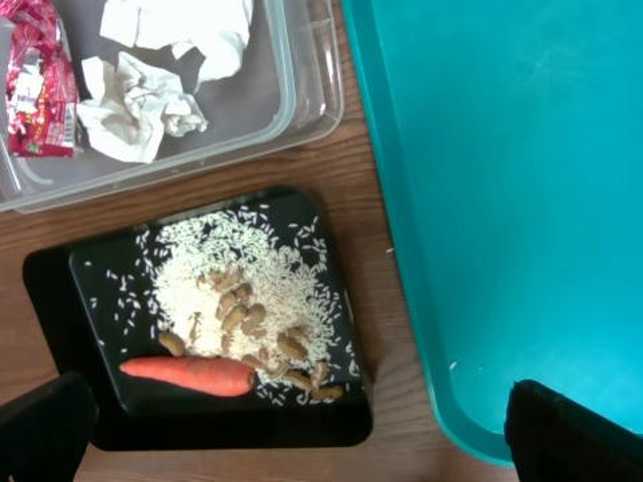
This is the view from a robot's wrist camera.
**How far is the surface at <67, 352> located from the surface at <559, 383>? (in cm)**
approximately 39.1cm

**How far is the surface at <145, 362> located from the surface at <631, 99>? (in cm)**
approximately 39.2cm

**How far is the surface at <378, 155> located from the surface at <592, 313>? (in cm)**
approximately 16.4cm

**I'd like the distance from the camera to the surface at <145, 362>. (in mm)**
approximately 371mm

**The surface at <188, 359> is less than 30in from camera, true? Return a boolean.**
true

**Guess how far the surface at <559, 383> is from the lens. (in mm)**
approximately 289mm

